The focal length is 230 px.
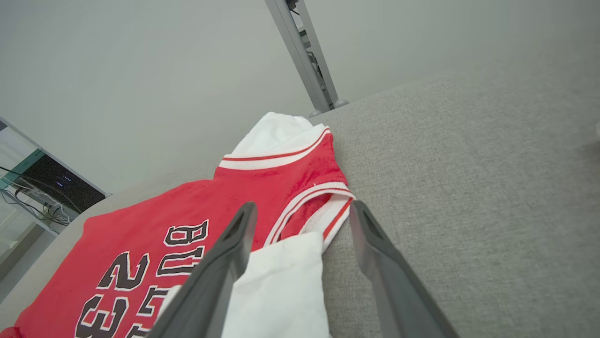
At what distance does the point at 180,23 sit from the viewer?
19.94 inches

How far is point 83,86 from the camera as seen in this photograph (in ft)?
2.08

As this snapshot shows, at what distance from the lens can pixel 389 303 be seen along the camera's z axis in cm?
6.7

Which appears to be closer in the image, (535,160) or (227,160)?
(535,160)

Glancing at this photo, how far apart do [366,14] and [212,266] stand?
0.56m

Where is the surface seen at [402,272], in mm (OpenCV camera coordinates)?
(32, 27, 71)

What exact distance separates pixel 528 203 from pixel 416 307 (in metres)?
0.12

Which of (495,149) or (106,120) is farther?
(106,120)

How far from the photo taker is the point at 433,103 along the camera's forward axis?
0.23 metres

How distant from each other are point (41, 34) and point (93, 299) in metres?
0.72

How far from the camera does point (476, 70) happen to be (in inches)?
9.65

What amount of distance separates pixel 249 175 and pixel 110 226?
0.24m

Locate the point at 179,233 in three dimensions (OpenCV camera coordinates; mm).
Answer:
(-126, 50, 245)

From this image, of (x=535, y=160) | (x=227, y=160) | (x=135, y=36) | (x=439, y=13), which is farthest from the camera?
(x=135, y=36)

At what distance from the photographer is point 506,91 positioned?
19.8cm

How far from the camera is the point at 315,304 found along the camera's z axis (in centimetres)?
11.4

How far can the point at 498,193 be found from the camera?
13.9cm

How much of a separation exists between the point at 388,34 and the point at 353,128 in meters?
0.36

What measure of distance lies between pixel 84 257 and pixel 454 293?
416 millimetres

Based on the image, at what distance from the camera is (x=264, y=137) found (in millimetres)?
282

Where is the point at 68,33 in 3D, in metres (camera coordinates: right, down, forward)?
(-0.564, -0.375, 0.538)

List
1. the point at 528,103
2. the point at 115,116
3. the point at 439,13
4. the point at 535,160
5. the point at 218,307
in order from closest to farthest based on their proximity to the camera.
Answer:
the point at 218,307 → the point at 535,160 → the point at 528,103 → the point at 439,13 → the point at 115,116

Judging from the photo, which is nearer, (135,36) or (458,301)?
(458,301)
